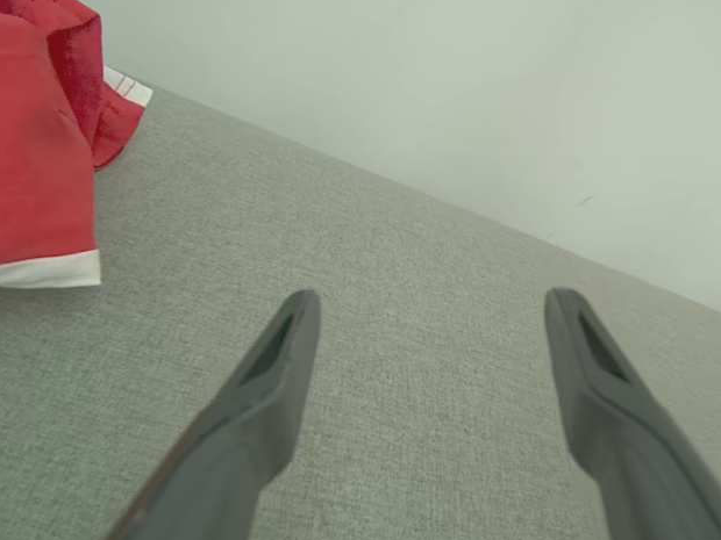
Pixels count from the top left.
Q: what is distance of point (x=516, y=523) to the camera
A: The estimated depth of point (x=516, y=523) from the camera is 21.8 centimetres.
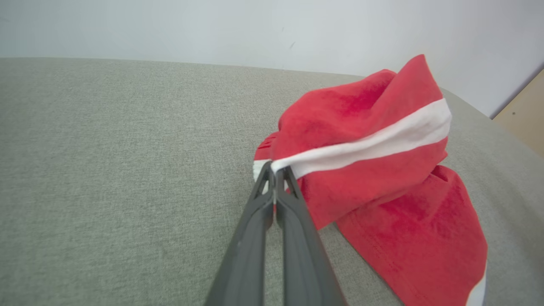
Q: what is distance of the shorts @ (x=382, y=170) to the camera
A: The estimated depth of the shorts @ (x=382, y=170) from the camera is 11.6 centimetres.
